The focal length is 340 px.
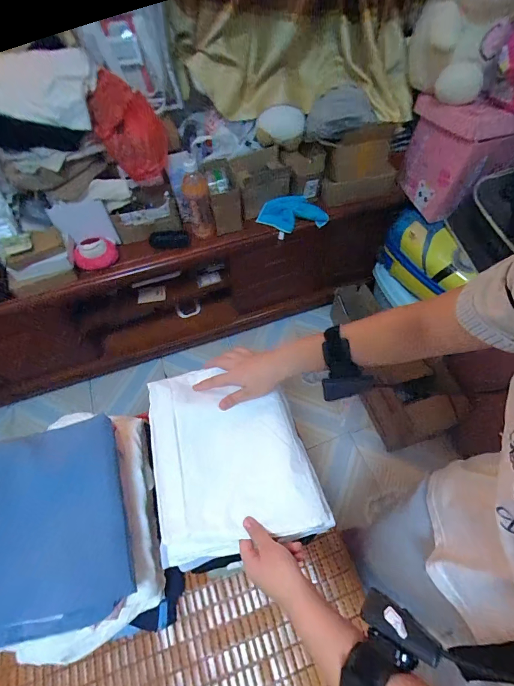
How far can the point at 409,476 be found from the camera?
1.169 m

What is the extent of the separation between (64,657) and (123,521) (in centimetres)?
21.1

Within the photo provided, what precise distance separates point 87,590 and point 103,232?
85.8 cm

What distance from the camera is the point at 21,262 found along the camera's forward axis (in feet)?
2.821

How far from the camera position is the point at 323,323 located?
153.3cm

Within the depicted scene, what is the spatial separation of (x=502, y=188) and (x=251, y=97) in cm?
74.3

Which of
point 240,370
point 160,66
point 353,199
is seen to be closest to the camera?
point 240,370

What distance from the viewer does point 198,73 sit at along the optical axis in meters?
0.901

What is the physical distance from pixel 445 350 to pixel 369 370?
0.316 ft

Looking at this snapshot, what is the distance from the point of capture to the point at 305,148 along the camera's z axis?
3.033 ft

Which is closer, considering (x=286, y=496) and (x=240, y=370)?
(x=286, y=496)

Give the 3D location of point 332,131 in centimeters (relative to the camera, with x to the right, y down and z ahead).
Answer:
(20.0, -56.1, 88.9)

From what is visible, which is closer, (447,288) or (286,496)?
(286,496)

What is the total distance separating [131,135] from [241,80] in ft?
1.145

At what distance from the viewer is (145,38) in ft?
2.744

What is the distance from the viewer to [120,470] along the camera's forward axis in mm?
577

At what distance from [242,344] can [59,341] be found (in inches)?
28.92

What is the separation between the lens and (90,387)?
143.5 centimetres

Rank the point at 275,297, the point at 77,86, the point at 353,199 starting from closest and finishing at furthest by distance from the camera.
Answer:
the point at 77,86 < the point at 353,199 < the point at 275,297

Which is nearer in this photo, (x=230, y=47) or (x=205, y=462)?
(x=205, y=462)

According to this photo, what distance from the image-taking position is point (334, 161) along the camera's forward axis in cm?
95.7

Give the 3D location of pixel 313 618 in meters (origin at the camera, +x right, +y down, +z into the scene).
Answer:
(0.057, 0.278, 0.339)

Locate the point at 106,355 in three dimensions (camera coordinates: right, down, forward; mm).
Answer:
(-618, 51, 1379)
